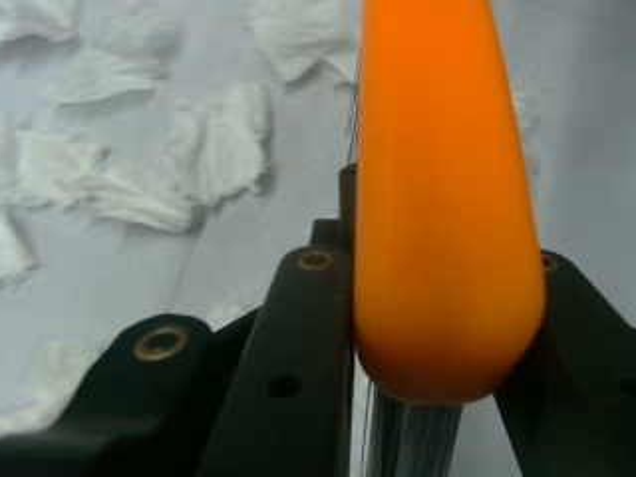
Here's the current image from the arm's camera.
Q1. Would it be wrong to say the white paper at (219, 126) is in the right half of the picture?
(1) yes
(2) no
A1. (1) yes

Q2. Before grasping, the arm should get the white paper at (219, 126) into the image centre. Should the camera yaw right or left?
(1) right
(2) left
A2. (2) left

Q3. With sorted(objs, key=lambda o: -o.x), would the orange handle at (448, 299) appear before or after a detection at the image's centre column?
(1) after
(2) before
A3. (2) before

